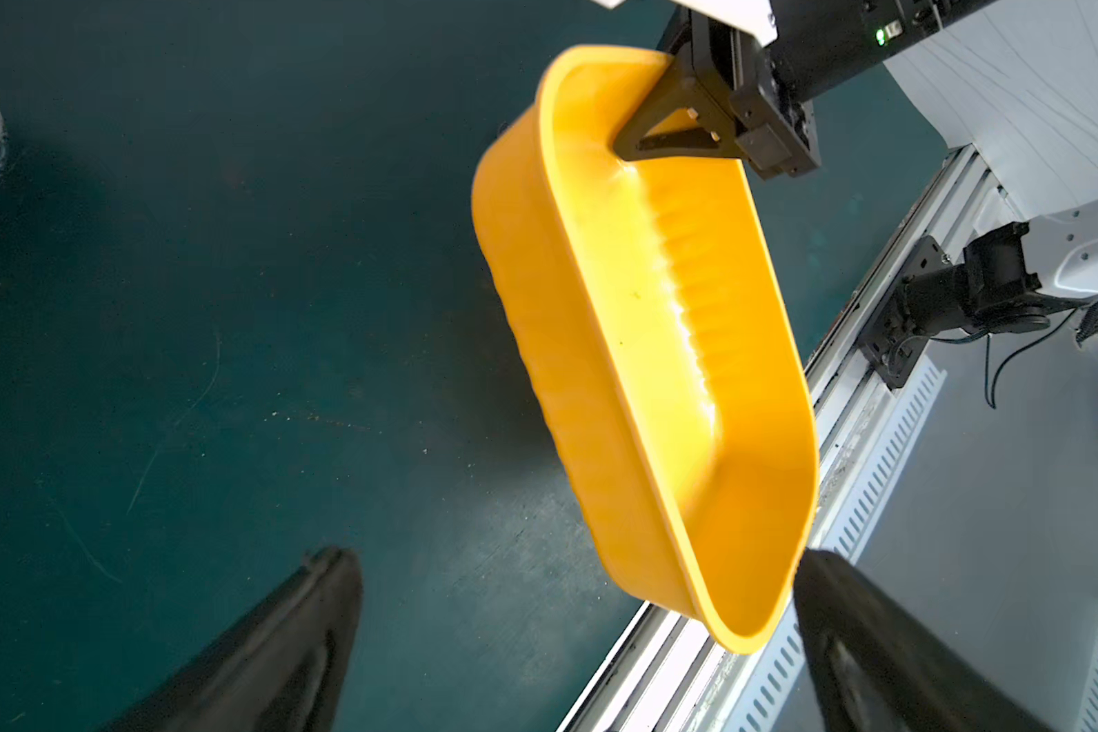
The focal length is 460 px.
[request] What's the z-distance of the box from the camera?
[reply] 11.0 inches
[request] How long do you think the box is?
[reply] 9.1 inches
